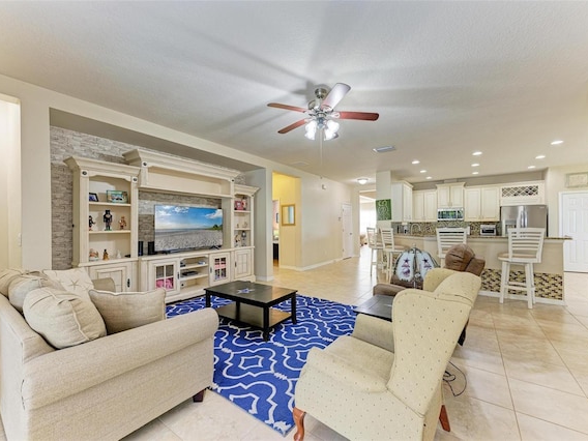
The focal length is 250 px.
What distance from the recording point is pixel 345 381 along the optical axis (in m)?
1.22

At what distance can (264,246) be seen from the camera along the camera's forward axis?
17.8 ft

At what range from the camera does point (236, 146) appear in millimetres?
4552

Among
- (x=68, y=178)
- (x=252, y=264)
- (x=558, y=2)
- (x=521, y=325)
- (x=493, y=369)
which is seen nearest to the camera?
(x=558, y=2)

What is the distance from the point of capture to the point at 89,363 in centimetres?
122

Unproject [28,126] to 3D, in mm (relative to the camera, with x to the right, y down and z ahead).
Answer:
(-2650, -938, 2664)

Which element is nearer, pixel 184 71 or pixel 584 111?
pixel 184 71

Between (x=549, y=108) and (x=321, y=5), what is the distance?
3.18 m

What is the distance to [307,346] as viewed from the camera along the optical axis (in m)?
2.49

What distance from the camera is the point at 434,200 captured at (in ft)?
24.8

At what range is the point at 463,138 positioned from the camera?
3982 millimetres

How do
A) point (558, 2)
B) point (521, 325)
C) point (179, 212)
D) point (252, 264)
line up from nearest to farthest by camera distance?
1. point (558, 2)
2. point (521, 325)
3. point (179, 212)
4. point (252, 264)

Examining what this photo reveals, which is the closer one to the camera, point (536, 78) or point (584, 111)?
point (536, 78)

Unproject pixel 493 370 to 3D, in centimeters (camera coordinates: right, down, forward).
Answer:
(165, 124, 203)

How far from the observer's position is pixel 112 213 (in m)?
3.74

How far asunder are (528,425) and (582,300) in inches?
149

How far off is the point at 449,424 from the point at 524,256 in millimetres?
3310

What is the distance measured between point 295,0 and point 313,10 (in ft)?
0.43

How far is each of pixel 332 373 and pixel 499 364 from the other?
1836 mm

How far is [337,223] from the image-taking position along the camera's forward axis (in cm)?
829

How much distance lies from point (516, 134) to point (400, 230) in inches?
116

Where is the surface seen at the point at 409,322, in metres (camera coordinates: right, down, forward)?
(0.49, 0.43, 1.05)
